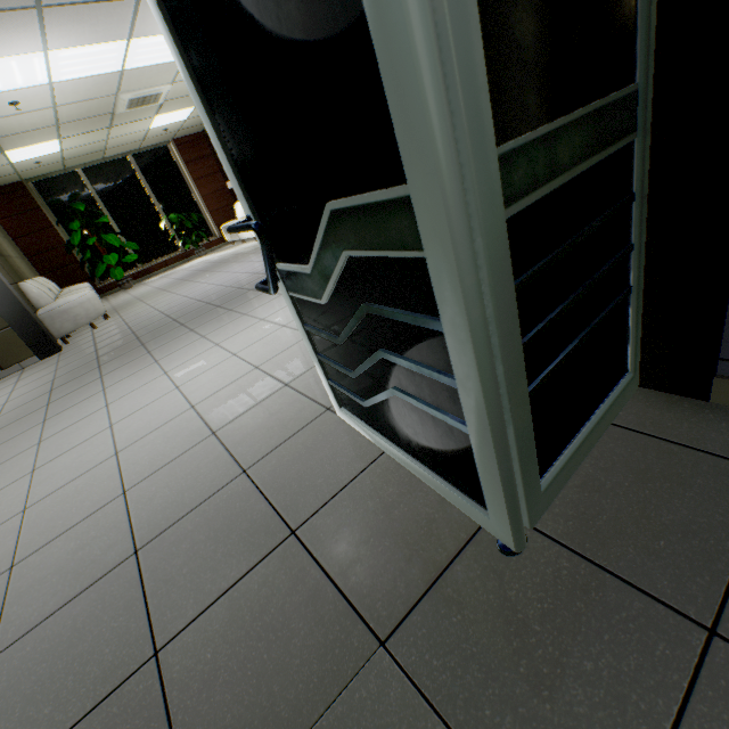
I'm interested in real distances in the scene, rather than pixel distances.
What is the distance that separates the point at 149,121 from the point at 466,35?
10.9 m

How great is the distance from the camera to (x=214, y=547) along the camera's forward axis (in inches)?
53.7

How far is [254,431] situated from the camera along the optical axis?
1.96 metres

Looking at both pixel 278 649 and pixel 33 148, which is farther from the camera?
pixel 33 148

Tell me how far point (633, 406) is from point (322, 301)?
115 cm

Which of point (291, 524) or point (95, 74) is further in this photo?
point (95, 74)

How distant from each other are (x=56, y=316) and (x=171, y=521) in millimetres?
6211

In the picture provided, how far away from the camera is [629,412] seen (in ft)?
4.17

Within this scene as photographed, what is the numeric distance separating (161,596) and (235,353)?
6.76ft

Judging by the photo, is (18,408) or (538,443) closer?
(538,443)

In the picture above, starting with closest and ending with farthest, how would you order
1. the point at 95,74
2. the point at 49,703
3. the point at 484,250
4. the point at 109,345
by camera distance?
the point at 484,250, the point at 49,703, the point at 109,345, the point at 95,74

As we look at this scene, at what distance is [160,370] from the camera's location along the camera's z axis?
334cm

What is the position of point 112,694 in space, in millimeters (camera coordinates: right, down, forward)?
(-713, 932, 1030)

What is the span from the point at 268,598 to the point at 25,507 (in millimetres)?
1863

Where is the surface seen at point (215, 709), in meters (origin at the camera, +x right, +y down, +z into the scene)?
(-0.37, 0.87, 0.92)

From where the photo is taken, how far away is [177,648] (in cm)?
108

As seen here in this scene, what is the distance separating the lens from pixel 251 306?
4.24 meters

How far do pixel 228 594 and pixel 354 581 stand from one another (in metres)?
0.44

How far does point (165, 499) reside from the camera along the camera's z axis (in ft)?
5.59

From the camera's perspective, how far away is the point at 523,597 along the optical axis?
91cm

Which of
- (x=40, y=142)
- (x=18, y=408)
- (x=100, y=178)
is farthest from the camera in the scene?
(x=100, y=178)

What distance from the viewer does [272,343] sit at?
118 inches

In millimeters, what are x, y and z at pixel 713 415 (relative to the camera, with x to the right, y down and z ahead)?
(1111, 161, 1160)
